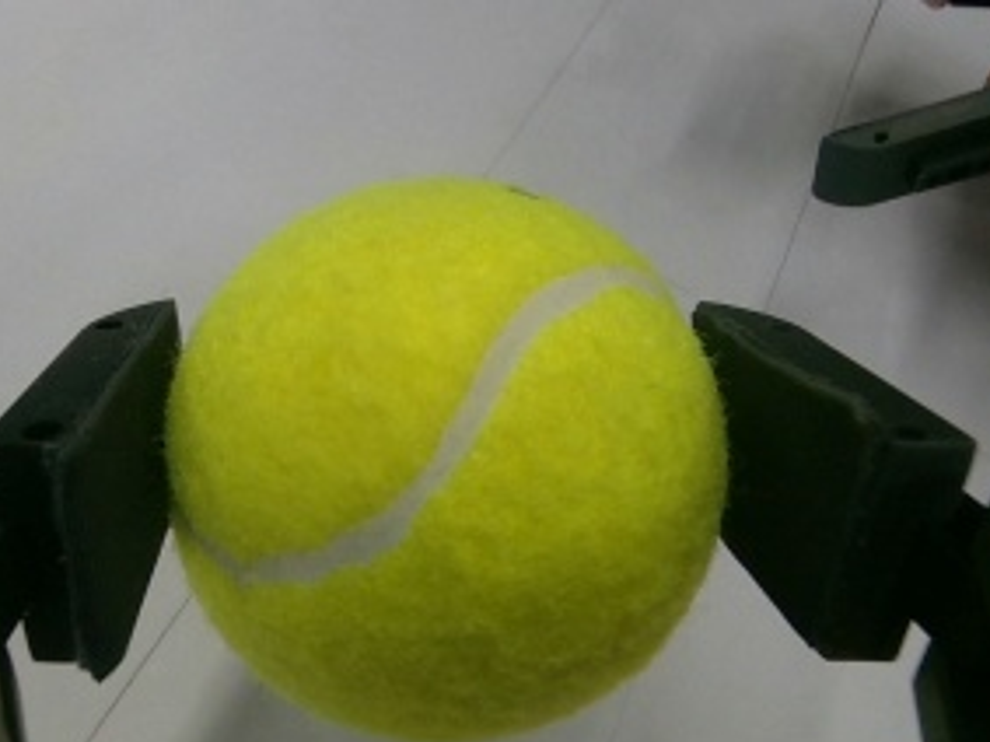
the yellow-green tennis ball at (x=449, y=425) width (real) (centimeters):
6
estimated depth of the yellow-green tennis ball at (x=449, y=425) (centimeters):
8
